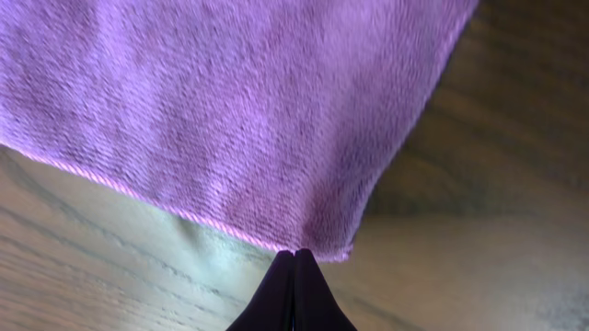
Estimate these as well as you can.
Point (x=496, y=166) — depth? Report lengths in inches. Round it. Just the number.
4

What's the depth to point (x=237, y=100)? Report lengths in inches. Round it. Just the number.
4

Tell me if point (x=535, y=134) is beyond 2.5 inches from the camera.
Yes.

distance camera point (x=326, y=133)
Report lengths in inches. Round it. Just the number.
4

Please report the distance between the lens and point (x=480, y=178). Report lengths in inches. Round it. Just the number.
4

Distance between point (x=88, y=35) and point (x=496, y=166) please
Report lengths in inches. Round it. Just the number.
6

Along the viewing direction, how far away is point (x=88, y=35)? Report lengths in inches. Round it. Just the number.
4

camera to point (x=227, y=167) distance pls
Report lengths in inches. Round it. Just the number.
4

